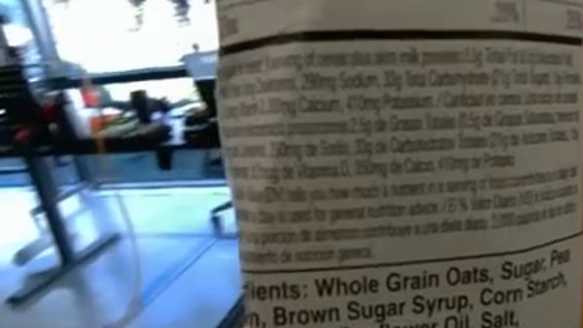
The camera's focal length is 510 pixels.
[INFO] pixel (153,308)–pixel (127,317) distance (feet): 0.4
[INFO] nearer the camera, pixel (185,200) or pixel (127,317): pixel (127,317)
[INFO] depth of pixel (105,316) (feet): 8.0
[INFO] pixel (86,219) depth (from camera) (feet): 11.9
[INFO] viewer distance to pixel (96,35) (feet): 12.1
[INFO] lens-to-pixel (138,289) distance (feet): 8.6
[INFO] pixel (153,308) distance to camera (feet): 8.0
